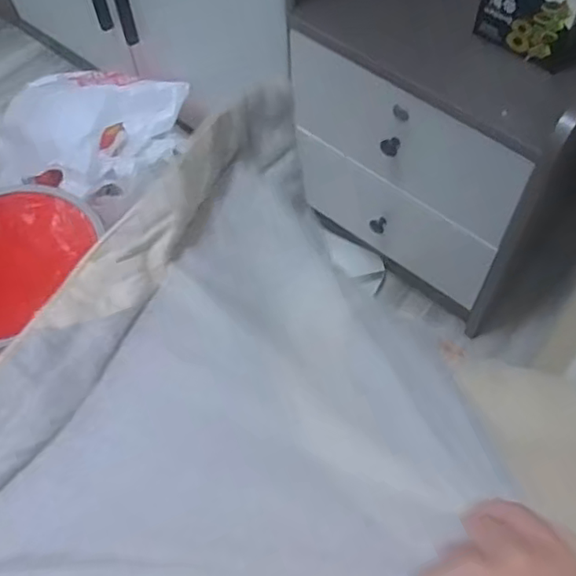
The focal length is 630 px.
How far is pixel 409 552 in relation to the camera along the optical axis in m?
0.309

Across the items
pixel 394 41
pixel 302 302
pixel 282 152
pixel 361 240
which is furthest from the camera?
pixel 361 240

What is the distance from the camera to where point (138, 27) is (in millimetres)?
1094

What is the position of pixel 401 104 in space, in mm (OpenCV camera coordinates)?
(149, -240, 805)

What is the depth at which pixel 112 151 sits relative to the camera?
1.117 m

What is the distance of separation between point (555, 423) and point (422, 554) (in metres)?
0.157

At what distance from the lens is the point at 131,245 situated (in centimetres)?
43.3

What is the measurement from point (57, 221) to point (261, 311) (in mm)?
574

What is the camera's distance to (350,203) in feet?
3.289

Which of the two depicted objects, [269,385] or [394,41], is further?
[394,41]

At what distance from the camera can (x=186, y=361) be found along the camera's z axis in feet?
1.273

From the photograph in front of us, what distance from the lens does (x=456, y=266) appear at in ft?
3.111

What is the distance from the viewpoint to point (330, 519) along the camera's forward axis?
0.327 m

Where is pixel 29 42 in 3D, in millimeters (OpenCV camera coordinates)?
(-572, -551, 1463)

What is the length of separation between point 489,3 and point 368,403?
61.3 cm

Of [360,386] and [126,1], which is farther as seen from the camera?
[126,1]

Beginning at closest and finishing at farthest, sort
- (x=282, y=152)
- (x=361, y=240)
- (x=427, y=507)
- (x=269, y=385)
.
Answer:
(x=427, y=507), (x=269, y=385), (x=282, y=152), (x=361, y=240)

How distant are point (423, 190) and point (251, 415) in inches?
23.49

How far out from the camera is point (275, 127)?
536mm

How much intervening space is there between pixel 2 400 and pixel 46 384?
0.023 metres

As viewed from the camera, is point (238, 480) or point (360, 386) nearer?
point (238, 480)

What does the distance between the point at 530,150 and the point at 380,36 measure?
0.953 ft

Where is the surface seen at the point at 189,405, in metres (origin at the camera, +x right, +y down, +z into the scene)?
(-0.055, 0.067, 0.371)
